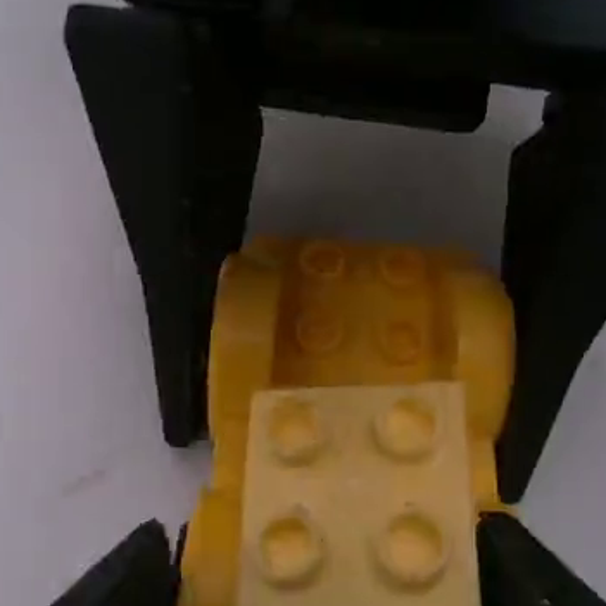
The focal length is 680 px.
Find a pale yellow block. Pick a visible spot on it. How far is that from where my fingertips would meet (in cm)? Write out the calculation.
Where the fingertips would meet: at (325, 553), depth ≈ 9.5 cm
Pale yellow block: at (359, 582), depth ≈ 8.1 cm
Forward = object depth - fingertip depth = 8.1 - 9.5 = -1.4 cm
Right of the fingertips ≈ 0.4 cm
Down from the fingertips ≈ -0.1 cm
Straight-line distance = √(forward² + right² + down²) = √((-1.4)² + 0.4² + (-0.1)²) = 1.5 cm
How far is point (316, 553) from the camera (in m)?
0.082
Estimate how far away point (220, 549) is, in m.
0.091
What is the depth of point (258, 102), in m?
0.134
